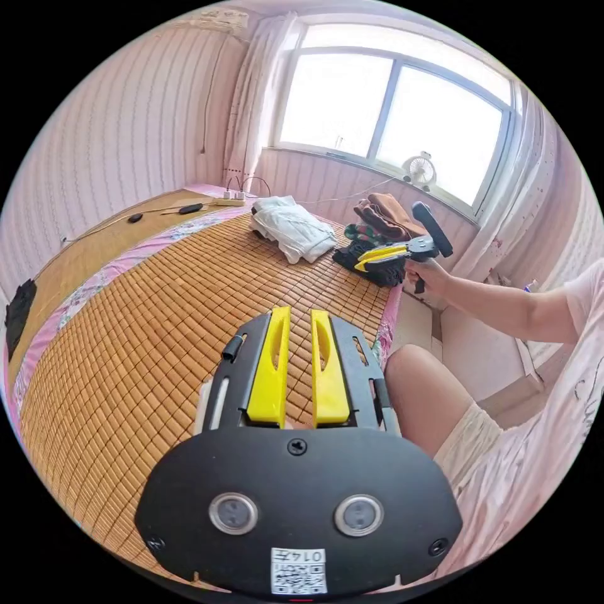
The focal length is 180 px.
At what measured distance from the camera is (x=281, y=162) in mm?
1353

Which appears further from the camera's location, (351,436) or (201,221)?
(201,221)

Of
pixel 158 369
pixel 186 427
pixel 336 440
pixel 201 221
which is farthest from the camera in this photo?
pixel 201 221

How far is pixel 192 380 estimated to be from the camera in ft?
0.973

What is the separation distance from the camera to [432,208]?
1040mm

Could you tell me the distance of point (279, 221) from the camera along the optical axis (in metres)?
0.614

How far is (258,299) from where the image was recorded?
1.564 feet

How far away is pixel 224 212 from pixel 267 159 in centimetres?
106.7

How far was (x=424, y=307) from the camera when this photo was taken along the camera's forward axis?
150.2 centimetres

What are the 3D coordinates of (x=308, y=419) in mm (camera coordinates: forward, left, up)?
(289, -7, -208)

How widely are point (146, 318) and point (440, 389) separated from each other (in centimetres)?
73.1

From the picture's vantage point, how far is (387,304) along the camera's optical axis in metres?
0.563

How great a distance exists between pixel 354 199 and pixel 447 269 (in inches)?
39.33

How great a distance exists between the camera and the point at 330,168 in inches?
48.57

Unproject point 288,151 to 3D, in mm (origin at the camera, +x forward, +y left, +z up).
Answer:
(1273, 154, 1450)

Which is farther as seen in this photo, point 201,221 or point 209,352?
point 201,221

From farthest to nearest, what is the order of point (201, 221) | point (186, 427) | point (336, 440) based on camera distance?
point (201, 221), point (186, 427), point (336, 440)

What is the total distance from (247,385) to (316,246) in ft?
2.067

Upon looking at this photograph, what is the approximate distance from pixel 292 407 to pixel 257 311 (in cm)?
24.9

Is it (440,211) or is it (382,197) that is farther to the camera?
(440,211)

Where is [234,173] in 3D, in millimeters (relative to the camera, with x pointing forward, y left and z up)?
(1422, 715, 1359)

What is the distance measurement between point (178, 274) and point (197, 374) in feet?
1.176

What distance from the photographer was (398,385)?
35.4 cm
